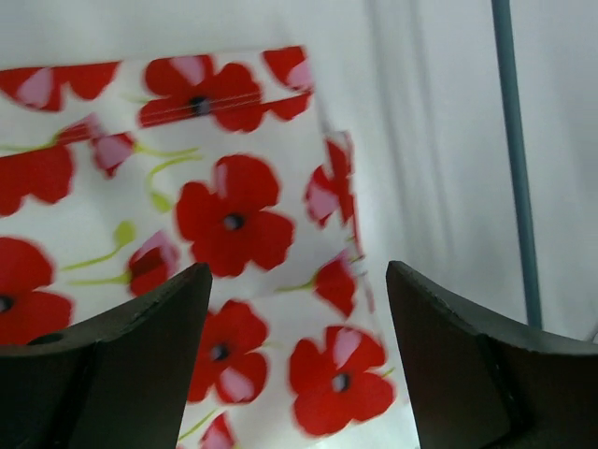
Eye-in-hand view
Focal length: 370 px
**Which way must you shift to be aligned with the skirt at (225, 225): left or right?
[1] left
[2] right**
[1]

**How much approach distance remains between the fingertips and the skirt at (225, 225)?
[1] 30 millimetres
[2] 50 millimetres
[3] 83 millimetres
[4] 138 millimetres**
[2]

